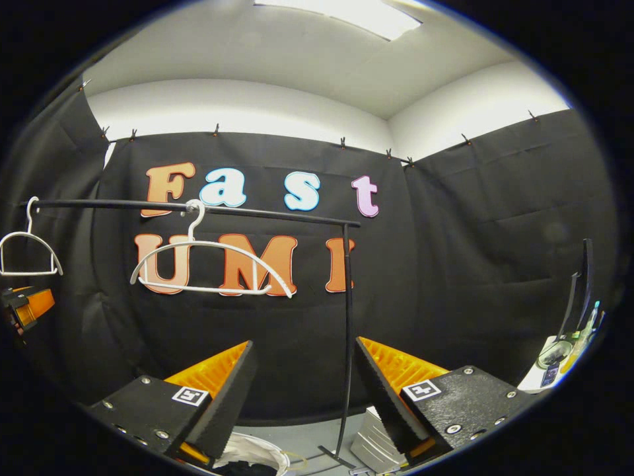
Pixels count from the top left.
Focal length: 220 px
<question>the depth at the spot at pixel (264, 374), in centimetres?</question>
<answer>Roughly 83.8 cm</answer>
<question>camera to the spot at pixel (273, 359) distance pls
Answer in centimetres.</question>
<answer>Roughly 88.2 cm</answer>
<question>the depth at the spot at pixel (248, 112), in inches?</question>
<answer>Roughly 67.6 in</answer>
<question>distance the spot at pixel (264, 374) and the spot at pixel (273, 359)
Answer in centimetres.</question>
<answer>Roughly 11.5 cm</answer>
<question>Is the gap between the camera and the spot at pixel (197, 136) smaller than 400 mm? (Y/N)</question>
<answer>N</answer>
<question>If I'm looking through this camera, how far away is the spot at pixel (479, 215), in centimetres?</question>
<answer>Roughly 100.2 cm</answer>
